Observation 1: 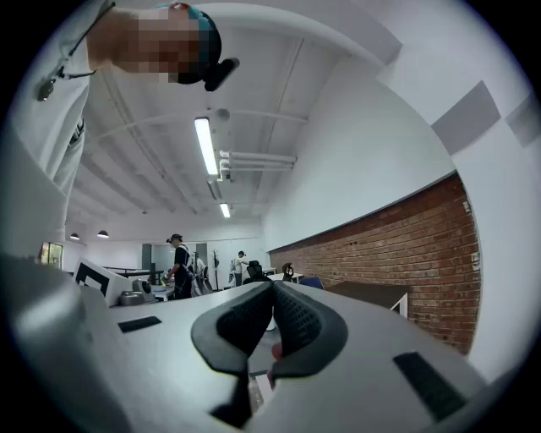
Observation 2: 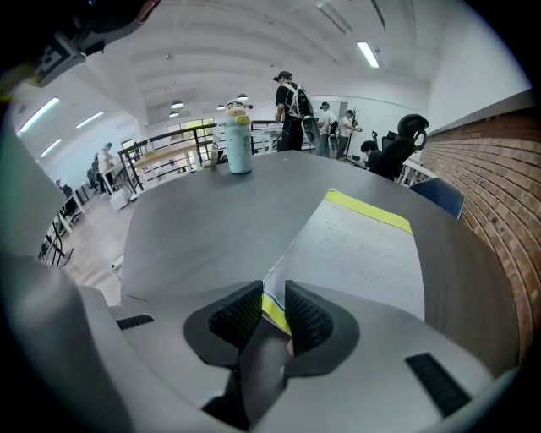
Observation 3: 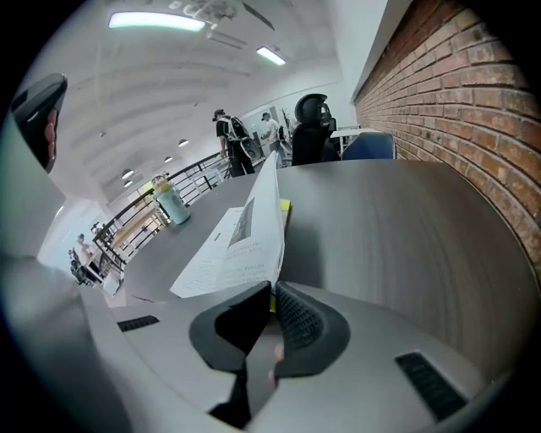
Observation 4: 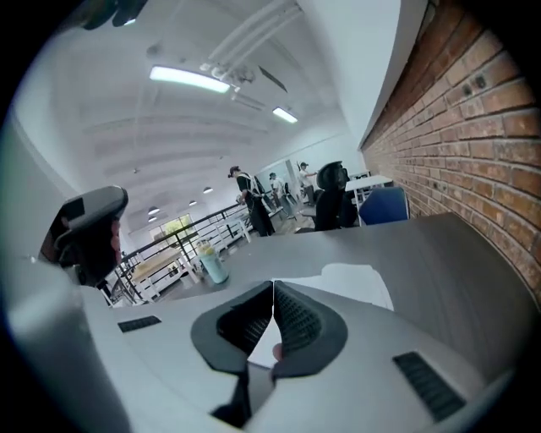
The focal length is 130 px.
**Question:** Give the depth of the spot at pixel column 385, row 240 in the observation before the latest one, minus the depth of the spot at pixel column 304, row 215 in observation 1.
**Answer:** -1.95 m.

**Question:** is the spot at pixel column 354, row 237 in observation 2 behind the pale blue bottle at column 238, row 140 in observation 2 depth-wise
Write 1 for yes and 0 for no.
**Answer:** 0

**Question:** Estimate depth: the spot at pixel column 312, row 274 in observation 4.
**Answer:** 0.40 m.

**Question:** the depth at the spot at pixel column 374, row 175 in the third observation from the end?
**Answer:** 0.43 m.

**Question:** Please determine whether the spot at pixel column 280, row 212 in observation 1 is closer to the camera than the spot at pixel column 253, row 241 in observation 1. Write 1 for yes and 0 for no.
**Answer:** 1

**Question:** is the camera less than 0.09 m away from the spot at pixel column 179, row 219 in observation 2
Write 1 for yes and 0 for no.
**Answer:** 0

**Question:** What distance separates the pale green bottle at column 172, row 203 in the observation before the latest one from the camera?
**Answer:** 0.42 m.

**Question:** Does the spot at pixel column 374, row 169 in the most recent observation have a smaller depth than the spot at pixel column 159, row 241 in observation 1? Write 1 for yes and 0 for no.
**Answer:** 1

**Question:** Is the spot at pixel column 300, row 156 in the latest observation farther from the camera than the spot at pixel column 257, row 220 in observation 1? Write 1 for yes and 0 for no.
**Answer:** 0

